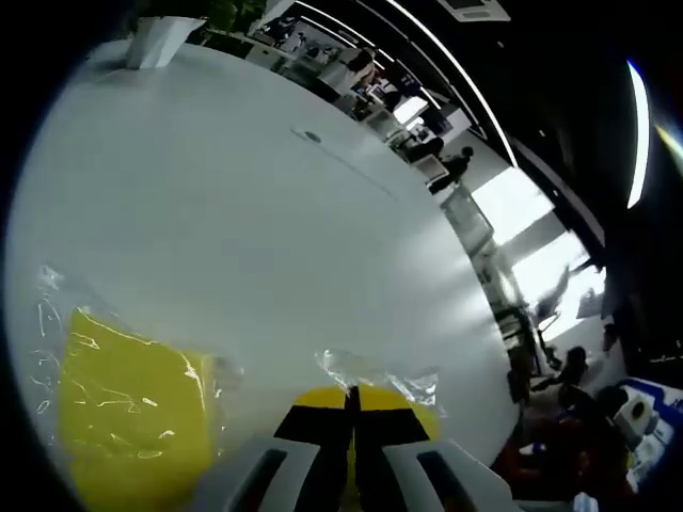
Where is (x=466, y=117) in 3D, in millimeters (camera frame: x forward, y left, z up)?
(4360, -3068, 4343)

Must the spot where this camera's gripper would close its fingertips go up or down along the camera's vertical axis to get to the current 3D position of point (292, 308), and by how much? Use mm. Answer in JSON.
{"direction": "up", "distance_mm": 29}

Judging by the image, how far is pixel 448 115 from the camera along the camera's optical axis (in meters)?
4.404

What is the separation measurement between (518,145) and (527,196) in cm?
117.6

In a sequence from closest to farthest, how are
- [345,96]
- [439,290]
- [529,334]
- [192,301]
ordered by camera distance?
1. [192,301]
2. [439,290]
3. [529,334]
4. [345,96]

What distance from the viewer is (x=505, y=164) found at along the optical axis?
4135 millimetres

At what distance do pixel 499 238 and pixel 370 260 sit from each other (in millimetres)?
4992

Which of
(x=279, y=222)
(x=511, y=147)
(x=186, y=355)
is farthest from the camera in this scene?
(x=511, y=147)

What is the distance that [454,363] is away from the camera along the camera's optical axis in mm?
289

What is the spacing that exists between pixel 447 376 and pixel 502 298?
6.303ft

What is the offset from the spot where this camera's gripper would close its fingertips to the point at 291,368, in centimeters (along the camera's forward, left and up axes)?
(1.0, 3.7, -0.8)

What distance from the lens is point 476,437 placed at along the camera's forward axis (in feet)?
0.770

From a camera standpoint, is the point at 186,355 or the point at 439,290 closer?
the point at 186,355

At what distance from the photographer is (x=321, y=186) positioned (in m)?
0.284

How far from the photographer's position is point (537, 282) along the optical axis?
329.1 cm

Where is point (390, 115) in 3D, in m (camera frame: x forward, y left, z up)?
(1.962, -0.401, 1.769)

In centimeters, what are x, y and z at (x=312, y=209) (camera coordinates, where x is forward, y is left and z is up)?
(24.0, 4.5, 7.7)

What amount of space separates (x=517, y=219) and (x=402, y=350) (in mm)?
5200

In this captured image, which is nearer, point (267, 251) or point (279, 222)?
point (267, 251)

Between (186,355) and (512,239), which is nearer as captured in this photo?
(186,355)

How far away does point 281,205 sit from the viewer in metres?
0.209

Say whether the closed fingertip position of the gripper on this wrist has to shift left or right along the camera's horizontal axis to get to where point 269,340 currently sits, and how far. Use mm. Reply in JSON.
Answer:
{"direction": "left", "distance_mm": 51}

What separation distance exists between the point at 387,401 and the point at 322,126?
566 millimetres

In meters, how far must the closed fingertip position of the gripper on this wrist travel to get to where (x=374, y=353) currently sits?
0.073

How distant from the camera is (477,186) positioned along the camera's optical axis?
4.649m

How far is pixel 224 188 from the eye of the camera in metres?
0.167

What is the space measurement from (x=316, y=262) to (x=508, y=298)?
2063mm
